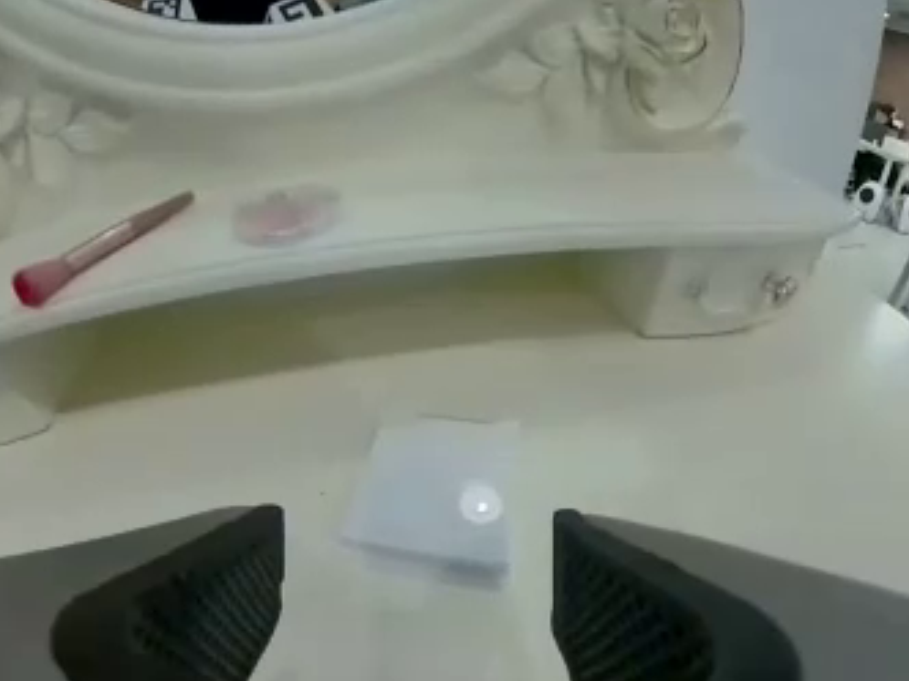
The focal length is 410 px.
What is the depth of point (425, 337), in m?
0.265
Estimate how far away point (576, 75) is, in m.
0.253
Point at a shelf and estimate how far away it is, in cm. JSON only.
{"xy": [570, 239], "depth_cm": 18.4}
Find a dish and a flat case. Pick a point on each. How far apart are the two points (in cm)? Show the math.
Dish: pixel (288, 211), depth ≈ 19.9 cm
Flat case: pixel (444, 493), depth ≈ 17.8 cm
Gap in the image plane ≈ 15.3 cm
Depth gap = 19.9 - 17.8 = 2.1 cm
Total distance = sqrt(gap in the image plane^2 + depth gap^2) = sqrt(15.3^2 + 2.1^2) = 15.4 cm
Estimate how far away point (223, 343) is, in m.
0.267
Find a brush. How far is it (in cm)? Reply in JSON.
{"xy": [105, 250], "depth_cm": 18.2}
